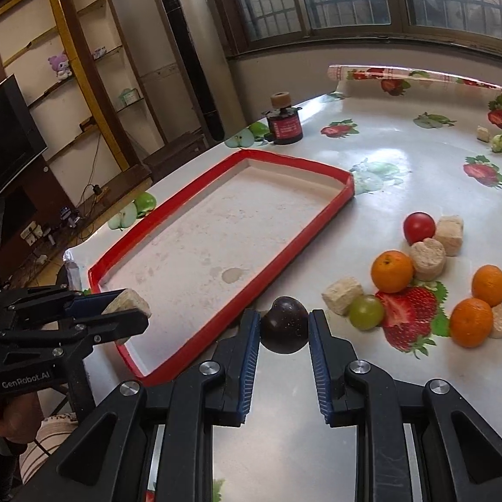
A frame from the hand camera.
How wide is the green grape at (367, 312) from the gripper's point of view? 3 cm
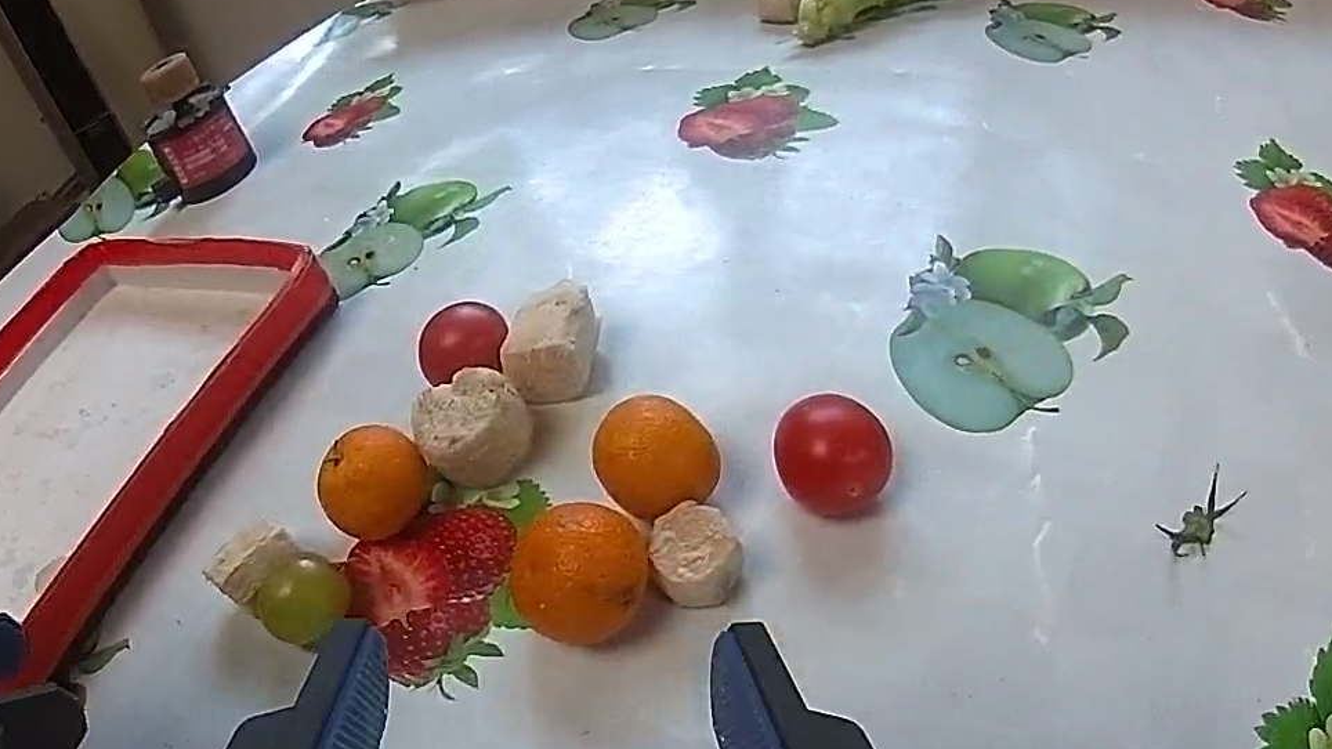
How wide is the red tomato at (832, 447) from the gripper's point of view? 3 cm
